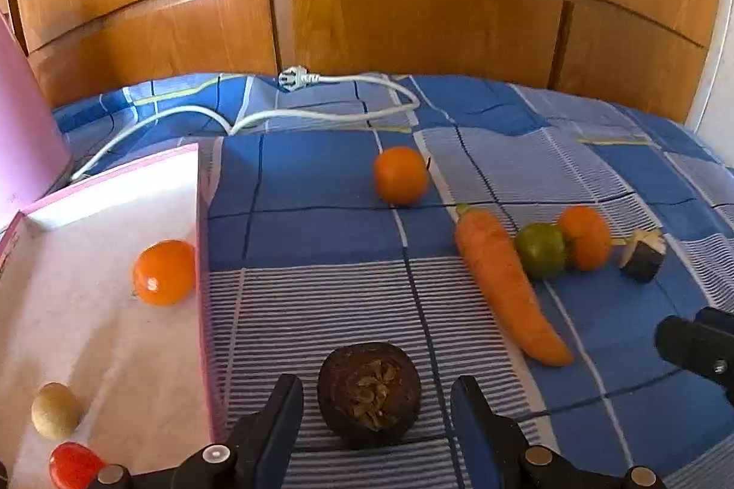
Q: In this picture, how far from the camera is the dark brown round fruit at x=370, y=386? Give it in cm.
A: 13.1
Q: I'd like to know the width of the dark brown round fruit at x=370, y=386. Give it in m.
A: 0.038
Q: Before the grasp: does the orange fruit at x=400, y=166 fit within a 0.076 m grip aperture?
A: Yep
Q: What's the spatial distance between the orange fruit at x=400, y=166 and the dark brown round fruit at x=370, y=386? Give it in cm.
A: 14.7
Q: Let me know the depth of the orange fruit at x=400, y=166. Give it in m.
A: 0.225
